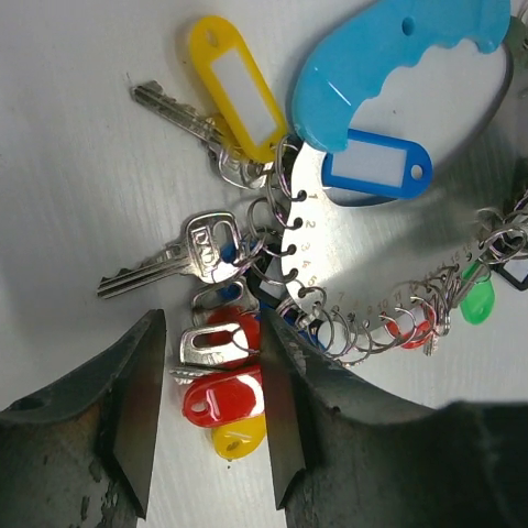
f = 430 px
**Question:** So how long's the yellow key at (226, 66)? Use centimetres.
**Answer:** ~4.4 cm

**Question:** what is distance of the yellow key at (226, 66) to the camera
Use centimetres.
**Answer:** ~13.2 cm

